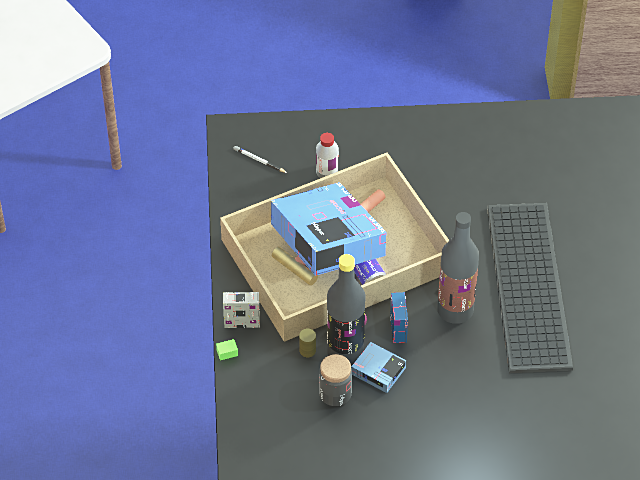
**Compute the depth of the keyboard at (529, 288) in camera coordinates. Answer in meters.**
4.18 m.

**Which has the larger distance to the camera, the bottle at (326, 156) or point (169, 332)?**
Point (169, 332).

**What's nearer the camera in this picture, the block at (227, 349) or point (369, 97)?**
The block at (227, 349).

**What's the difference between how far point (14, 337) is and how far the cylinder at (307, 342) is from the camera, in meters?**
1.22 m.

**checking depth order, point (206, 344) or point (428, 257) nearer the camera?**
Point (428, 257).

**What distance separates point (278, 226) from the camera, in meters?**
4.21 m.

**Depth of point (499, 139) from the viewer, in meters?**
4.46 m.

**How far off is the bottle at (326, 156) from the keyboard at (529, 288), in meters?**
0.53 m.

